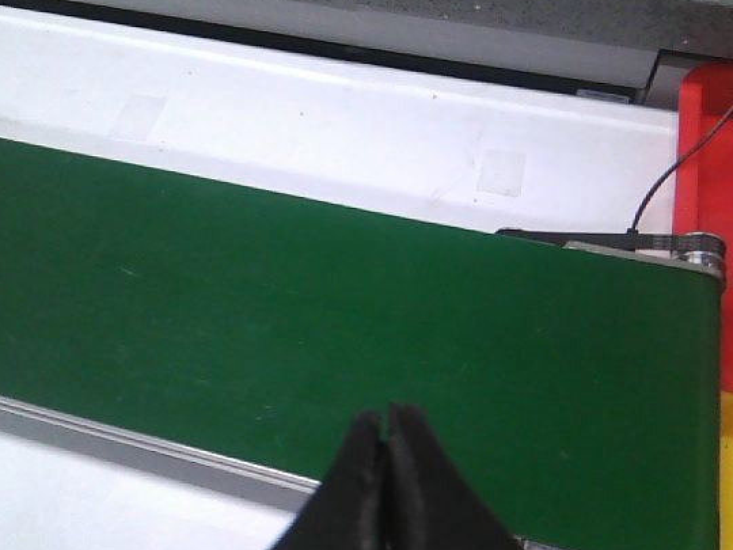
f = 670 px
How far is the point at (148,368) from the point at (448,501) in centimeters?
26.7cm
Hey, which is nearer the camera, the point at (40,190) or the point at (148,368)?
the point at (148,368)
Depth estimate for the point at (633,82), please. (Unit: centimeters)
49.3cm
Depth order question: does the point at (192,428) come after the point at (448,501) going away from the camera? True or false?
true
